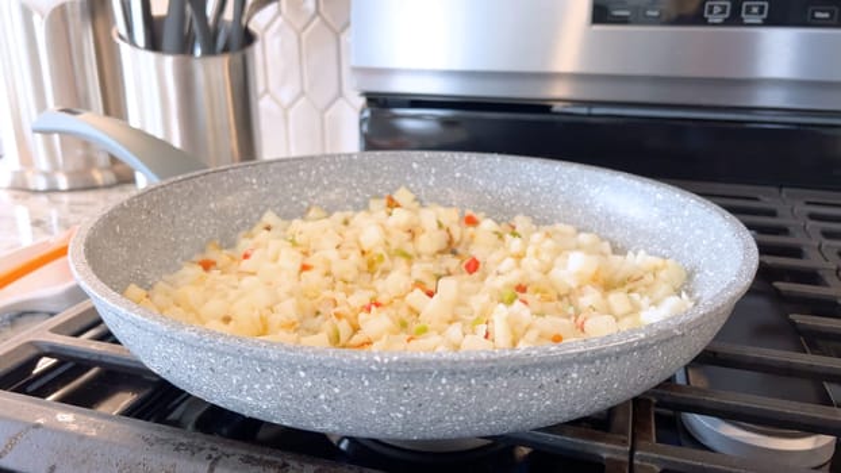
**How much jaw opening does the utensil holder at (194, 100) require? A rough figure will do. Use a full sentence.**
The utensil holder at (194, 100) is roughly 12 centimetres across.

**Which one is more distant from the lens: the utensil holder at (194, 100) or the pan handle at (121, 142)? Use a full sentence.**
Depth comparison of the utensil holder at (194, 100) and the pan handle at (121, 142): the farther is the utensil holder.

